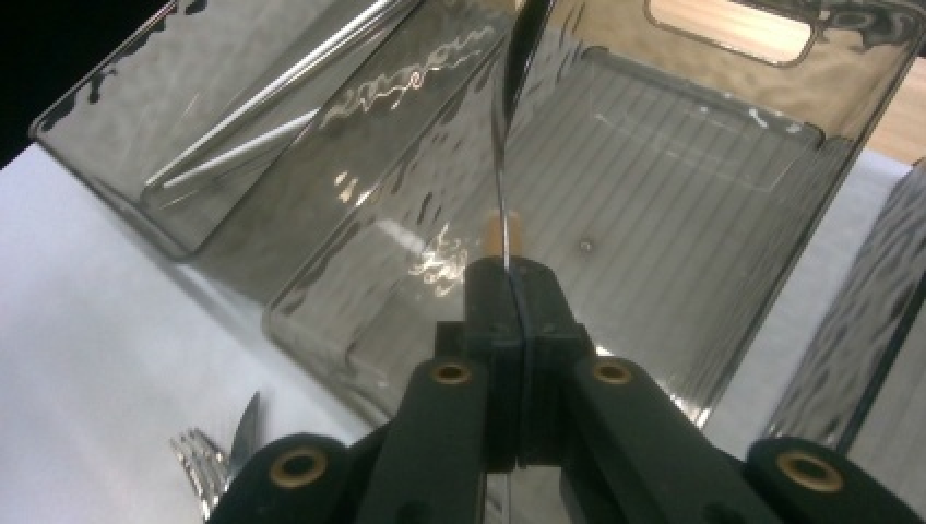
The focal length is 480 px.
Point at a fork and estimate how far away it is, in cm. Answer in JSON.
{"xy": [202, 455], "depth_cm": 24.9}
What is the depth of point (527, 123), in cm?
29.4
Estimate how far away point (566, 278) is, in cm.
25.2
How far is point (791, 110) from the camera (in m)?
0.26
